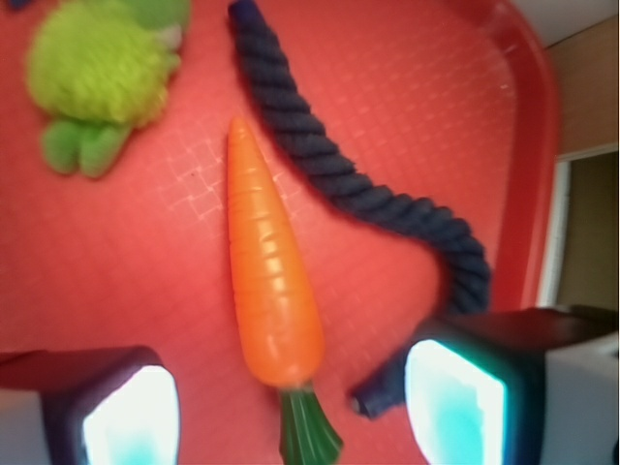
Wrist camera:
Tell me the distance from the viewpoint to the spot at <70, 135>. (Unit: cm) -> Depth: 10.0 centimetres.
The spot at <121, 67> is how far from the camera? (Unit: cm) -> It's 9.2 centimetres away.
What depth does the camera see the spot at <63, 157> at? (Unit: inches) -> About 4.0 inches from the camera.
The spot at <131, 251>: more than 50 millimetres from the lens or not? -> yes
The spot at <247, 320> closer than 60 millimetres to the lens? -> no
